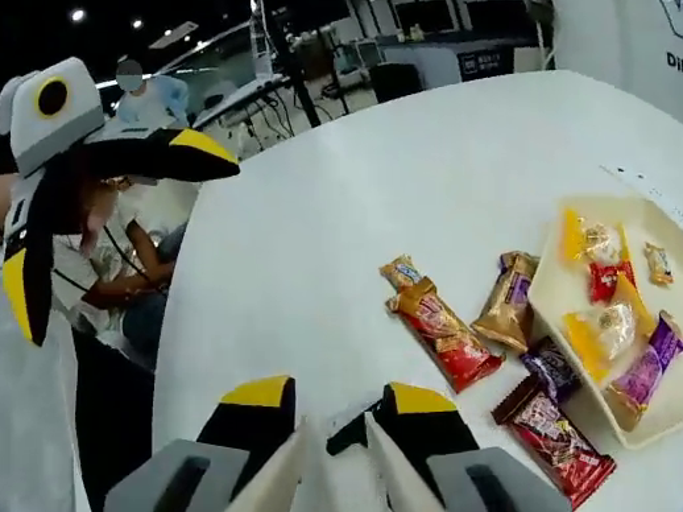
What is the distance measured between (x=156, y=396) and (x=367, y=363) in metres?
0.210

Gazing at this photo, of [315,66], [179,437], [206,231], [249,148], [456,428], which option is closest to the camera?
[456,428]

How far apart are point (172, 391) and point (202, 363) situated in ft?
0.149

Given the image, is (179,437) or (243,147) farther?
(243,147)

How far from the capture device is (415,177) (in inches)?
12.29

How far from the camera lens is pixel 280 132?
3058 mm

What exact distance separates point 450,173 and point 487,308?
0.624 ft

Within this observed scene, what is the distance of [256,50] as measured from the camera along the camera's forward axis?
686mm

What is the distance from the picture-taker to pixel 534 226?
0.207 metres

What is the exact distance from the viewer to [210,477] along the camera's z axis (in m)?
0.044

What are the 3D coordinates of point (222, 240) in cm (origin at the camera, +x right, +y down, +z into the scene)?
(-16.2, -2.1, 35.5)

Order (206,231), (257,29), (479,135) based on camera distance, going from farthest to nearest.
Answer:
(257,29)
(206,231)
(479,135)

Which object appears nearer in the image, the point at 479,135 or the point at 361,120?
the point at 479,135

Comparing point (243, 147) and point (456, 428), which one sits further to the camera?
point (243, 147)

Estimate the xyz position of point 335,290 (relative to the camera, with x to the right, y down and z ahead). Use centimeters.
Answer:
(-0.5, 2.9, 23.2)

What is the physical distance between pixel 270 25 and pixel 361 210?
68.9 cm

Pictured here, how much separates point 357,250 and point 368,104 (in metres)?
3.228

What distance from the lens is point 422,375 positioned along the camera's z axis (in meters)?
0.160

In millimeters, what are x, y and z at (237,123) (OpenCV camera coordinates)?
(-1248, -1608, 2935)

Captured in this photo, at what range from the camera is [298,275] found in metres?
0.259

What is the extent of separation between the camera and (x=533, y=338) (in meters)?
0.140

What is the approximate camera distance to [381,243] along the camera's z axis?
10.01 inches

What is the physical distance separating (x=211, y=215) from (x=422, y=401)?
43.5 centimetres
